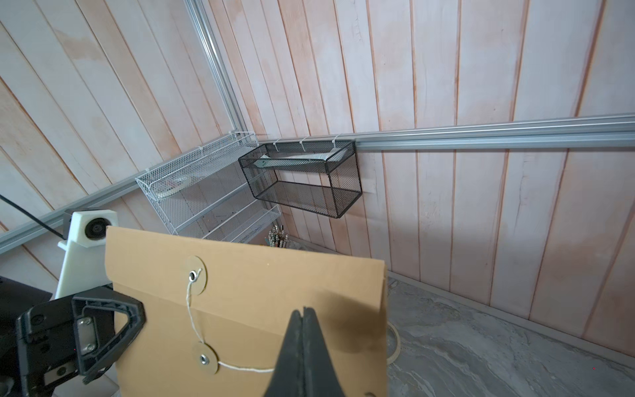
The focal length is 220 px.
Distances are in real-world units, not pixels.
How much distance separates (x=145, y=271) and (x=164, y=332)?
0.048 m

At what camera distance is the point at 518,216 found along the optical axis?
41.8cm

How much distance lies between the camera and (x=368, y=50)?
45.1 cm

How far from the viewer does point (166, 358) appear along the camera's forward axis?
179 millimetres

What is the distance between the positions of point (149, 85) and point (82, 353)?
0.652 meters

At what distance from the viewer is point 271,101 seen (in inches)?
26.66

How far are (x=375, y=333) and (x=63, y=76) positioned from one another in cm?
78.4

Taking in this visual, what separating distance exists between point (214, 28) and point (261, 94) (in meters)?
0.241

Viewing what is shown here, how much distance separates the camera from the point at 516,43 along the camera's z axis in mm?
329

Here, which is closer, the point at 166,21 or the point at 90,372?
the point at 90,372

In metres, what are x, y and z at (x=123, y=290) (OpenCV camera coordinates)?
(-0.162, 0.079, 0.198)

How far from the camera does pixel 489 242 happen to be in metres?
0.469

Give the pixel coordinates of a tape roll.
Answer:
(393, 344)

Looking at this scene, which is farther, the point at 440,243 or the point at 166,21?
the point at 166,21

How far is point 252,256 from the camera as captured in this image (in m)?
0.132

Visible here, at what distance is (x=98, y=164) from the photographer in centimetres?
56.2

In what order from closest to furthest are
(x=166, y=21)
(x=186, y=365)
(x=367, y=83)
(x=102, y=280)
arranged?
(x=186, y=365), (x=102, y=280), (x=367, y=83), (x=166, y=21)

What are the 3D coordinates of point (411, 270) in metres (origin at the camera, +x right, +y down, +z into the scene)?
(0.307, 0.200, 0.634)

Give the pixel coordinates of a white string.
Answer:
(260, 371)
